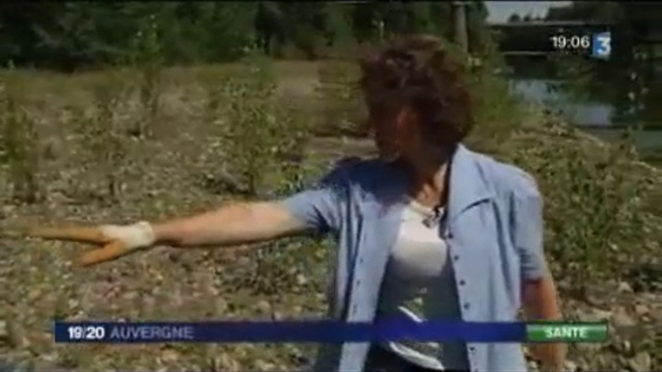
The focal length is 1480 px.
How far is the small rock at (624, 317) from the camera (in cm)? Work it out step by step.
Edge pixels: (611, 321), (635, 321)
Actual size ≈ 6.9 cm
Size in pixels = 635 - 611 = 24 px
Depth = focal length × actual size / size in pixels = 1480 × 6.9 / 24 = 425.5 cm
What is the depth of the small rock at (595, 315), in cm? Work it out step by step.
Edge pixels: (578, 314), (612, 314)
Actual size ≈ 9.8 cm
Size in pixels = 612 - 578 = 34 px
Depth = focal length × actual size / size in pixels = 1480 × 9.8 / 34 = 426.6 cm
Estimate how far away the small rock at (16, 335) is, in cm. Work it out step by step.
Edge pixels: (8, 319), (21, 347)
Actual size ≈ 9.6 cm
Size in pixels = √((21 - 8)² + (347 - 319)²) = 31 px
Depth = focal length × actual size / size in pixels = 1480 × 9.6 / 31 = 458.3 cm
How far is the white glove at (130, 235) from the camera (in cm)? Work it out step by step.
Edge pixels: (102, 234), (153, 229)
Actual size ≈ 7.9 cm
Size in pixels = √((153 - 102)² + (234 - 229)²) = 51 px
Depth = focal length × actual size / size in pixels = 1480 × 7.9 / 51 = 229.3 cm
